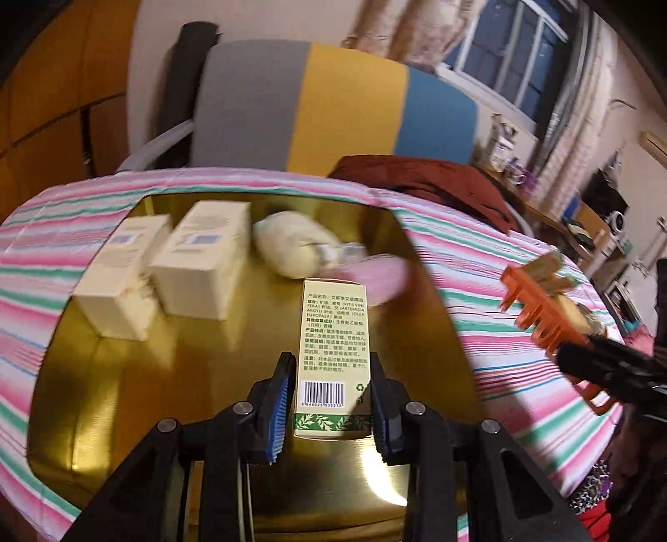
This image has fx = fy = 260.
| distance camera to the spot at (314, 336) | 10 cm |
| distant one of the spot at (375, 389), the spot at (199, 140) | the spot at (199, 140) |
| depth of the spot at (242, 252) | 22 cm |
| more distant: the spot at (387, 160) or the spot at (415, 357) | the spot at (387, 160) |
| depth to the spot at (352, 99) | 71 cm |
